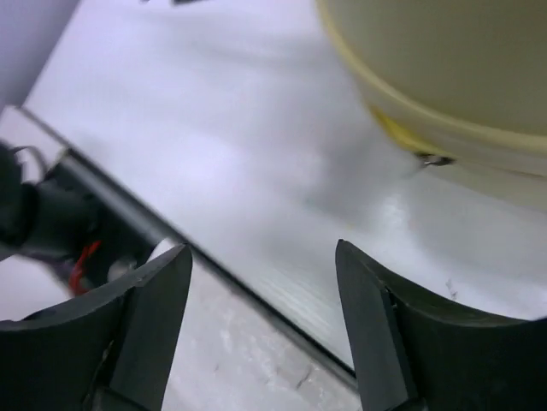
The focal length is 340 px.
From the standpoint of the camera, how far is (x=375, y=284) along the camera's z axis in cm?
9.6

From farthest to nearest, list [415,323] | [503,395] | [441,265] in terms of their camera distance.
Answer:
[441,265] > [415,323] > [503,395]

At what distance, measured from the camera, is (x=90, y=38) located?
0.438m

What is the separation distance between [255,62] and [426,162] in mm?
173

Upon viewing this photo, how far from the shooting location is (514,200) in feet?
0.610

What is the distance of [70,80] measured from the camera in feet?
1.428

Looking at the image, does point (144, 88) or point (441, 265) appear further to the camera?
point (144, 88)

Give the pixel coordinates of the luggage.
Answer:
(444,68)

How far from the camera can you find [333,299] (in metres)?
0.218

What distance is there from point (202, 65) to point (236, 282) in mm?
212

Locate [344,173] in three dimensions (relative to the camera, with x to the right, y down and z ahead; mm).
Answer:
(48, -24, 235)

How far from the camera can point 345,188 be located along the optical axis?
0.232 meters

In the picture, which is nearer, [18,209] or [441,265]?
[441,265]

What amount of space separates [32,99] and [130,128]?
0.760 feet

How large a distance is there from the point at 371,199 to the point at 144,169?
8.74 inches

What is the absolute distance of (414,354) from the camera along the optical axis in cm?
6.7

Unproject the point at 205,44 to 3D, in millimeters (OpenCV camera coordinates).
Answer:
(-69, -162, 333)

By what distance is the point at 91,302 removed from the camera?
0.084 meters
